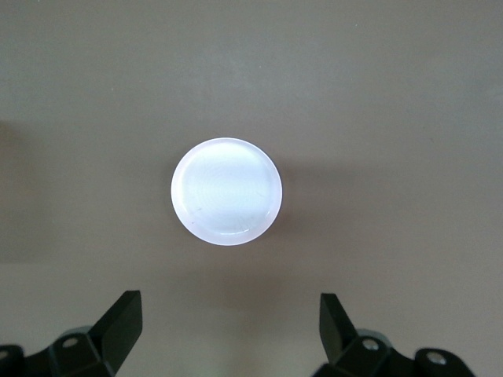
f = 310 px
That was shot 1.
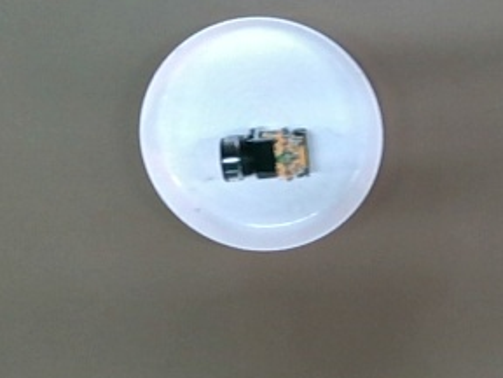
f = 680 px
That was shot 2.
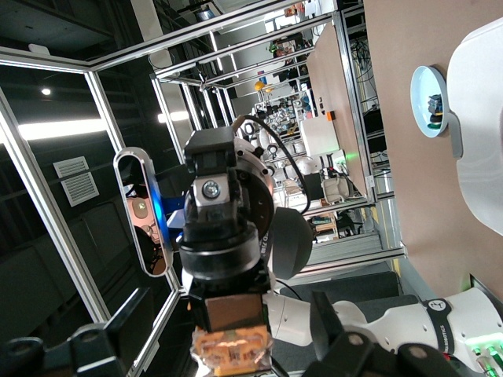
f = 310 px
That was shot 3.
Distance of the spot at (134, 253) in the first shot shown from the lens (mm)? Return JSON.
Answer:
{"estimate_mm": 548}
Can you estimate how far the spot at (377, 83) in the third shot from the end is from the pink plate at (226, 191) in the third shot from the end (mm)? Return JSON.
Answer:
{"estimate_mm": 300}
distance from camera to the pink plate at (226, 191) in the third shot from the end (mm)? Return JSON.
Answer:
{"estimate_mm": 519}
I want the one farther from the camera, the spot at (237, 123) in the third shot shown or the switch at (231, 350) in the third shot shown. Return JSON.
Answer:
{"estimate": "spot at (237, 123) in the third shot shown"}
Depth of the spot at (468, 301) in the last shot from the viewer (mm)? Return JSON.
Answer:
{"estimate_mm": 718}
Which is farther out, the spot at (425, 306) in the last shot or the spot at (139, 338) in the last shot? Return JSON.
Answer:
{"estimate": "spot at (425, 306) in the last shot"}
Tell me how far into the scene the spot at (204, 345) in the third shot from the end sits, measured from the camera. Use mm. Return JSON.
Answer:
{"estimate_mm": 591}
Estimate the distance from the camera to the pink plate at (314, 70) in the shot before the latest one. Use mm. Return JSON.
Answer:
{"estimate_mm": 511}
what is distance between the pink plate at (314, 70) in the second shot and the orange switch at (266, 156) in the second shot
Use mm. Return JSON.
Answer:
{"estimate_mm": 75}
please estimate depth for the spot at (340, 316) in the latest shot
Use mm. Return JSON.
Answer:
{"estimate_mm": 802}
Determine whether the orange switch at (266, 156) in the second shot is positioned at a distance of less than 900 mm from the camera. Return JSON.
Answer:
{"estimate": true}
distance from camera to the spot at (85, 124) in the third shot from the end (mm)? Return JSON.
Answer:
{"estimate_mm": 498}
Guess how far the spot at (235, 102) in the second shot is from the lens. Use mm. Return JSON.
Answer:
{"estimate_mm": 530}
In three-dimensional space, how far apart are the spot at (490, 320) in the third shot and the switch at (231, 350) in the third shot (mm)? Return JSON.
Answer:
{"estimate_mm": 776}
